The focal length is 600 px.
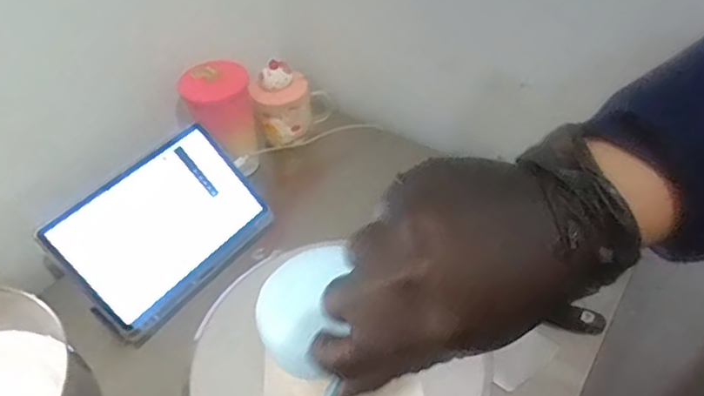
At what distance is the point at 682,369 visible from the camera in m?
1.084

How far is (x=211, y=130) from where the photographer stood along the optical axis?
866mm

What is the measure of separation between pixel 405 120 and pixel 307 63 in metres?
0.193

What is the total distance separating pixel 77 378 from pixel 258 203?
35.0cm

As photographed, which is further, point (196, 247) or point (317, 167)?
point (317, 167)

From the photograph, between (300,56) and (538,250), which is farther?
(300,56)

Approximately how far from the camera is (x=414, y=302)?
8.82 inches

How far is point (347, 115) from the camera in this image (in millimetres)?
1057

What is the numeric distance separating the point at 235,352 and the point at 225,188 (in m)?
0.306

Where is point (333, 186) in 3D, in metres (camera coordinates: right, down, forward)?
(-0.034, -0.022, 1.138)

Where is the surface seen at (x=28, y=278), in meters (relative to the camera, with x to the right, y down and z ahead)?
(-0.429, 0.107, 0.837)

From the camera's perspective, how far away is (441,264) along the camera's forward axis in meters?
0.229

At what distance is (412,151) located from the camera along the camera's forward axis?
1.054 metres

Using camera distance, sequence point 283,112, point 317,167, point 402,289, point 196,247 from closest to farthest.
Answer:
point 402,289
point 196,247
point 283,112
point 317,167

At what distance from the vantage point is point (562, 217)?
0.236 meters

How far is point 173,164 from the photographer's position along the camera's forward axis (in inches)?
32.84

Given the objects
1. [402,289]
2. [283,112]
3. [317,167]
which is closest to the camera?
[402,289]

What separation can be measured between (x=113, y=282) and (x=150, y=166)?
0.156 meters

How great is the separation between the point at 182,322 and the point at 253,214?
17.2 centimetres

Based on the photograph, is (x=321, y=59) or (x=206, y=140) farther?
(x=321, y=59)

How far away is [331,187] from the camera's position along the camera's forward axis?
1.139 metres

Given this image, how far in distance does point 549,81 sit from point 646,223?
1.910 ft

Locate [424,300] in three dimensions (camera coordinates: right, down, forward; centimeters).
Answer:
(2.7, 3.8, 22.3)
